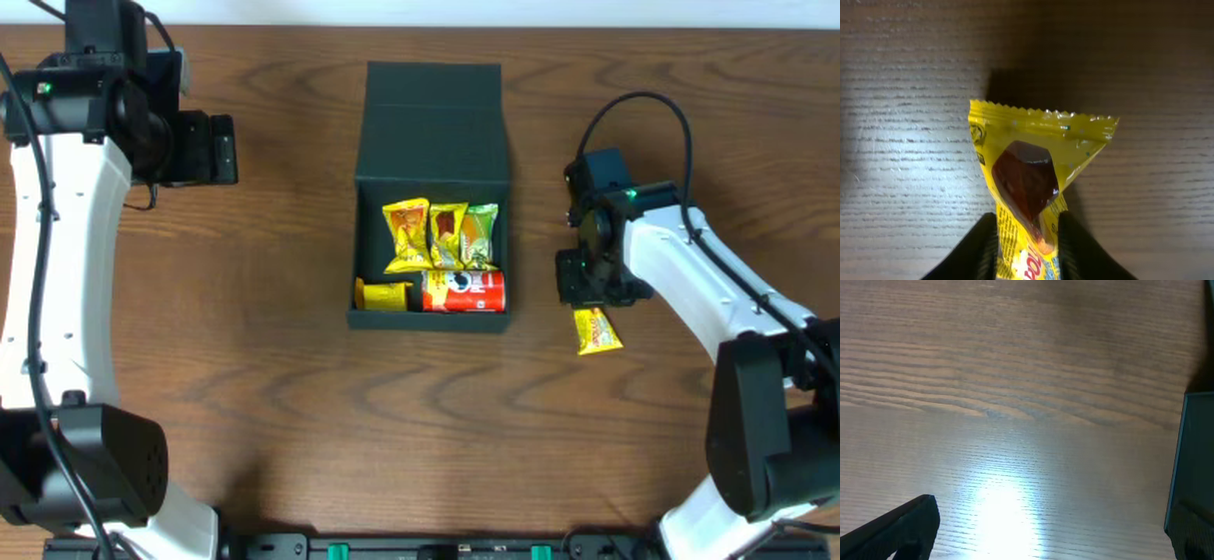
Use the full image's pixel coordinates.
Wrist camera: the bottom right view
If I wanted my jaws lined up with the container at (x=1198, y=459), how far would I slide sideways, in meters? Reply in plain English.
The lateral offset of the container at (x=1198, y=459) from the gripper fingertips is 0.160 m to the right.
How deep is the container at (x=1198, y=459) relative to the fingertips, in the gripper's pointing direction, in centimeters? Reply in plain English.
Counting only the direction the gripper points, the container at (x=1198, y=459) is ahead of the jaw tips by 15.8 cm.
